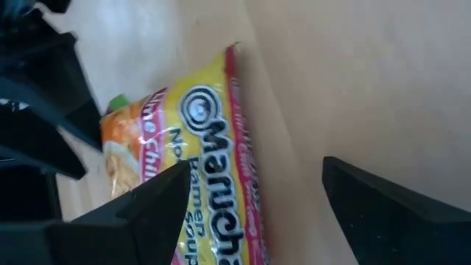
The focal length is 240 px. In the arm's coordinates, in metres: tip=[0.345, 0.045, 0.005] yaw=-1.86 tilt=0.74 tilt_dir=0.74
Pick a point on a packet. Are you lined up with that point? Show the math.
Packet: pixel (199, 162)
Going straight down, the gripper lands at: (257, 172)
Error right in the picture ≈ -0.025 m
Error up in the picture ≈ 0.003 m
Picture right, in the arm's axes = (cos(yaw), sin(yaw)) = (cos(-1.86), sin(-1.86)) = (-0.285, -0.958)
Picture up, in the arm's axes = (-sin(yaw), cos(yaw)) = (0.958, -0.285)
Move = error right × picture right + error up × picture up = -0.025 × (-0.285, -0.958) + 0.003 × (0.958, -0.285) = (0.010, 0.023) m
New position = tip + move = (0.345, 0.045) + (0.010, 0.023) = (0.355, 0.068) m
Length of the move = √(0.010² + 0.023²) = 0.025 m
Lined up (within 0.02 m)? 0.025 ≥ 0.02, so no
